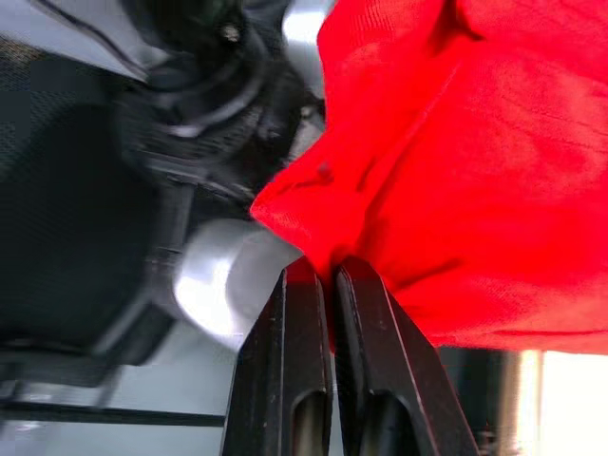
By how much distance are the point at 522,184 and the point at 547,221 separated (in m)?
0.012

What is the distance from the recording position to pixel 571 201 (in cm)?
10.4

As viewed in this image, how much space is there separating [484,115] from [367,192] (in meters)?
0.044

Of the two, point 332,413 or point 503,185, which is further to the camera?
point 503,185

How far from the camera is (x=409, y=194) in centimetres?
10.4

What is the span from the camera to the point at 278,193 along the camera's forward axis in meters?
0.091

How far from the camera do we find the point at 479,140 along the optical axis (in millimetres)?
107

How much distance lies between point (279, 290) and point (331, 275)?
13 millimetres

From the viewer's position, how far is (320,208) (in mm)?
89

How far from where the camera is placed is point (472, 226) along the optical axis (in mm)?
101

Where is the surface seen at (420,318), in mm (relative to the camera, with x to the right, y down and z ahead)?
(29, 24, 94)

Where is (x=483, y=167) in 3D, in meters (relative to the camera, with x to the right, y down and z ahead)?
(0.051, -0.016, 0.105)

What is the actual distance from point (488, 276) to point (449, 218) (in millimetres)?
18

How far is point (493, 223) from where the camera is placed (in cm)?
10.1

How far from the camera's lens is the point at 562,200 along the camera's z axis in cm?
10.4

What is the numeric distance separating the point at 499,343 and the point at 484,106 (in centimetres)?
6.8

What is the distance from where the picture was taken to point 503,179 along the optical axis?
4.14 inches

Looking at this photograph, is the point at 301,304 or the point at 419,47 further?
the point at 419,47

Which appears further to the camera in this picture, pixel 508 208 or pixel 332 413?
pixel 508 208

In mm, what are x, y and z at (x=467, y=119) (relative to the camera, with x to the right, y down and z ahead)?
(48, -31, 108)
